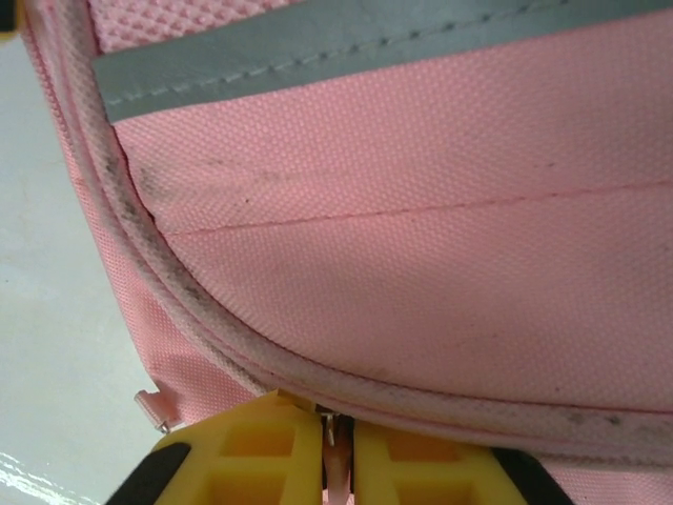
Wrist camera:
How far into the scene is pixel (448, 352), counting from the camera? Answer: ~6.5 cm.
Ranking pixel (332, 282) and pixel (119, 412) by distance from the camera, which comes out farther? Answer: Pixel (119, 412).
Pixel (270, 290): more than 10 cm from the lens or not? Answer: Nope.
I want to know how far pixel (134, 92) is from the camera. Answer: ~6.3 cm.
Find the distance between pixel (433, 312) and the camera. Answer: ~6.4 cm.
